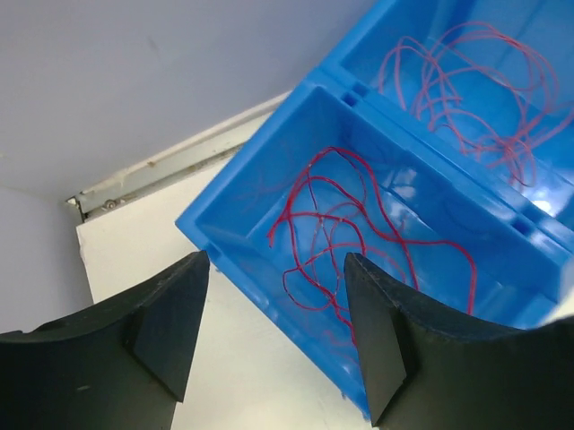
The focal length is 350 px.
### Along the approach direction, how far is the blue bin at (273, 304) past the fingertips? A rough figure will do.
roughly 2 cm

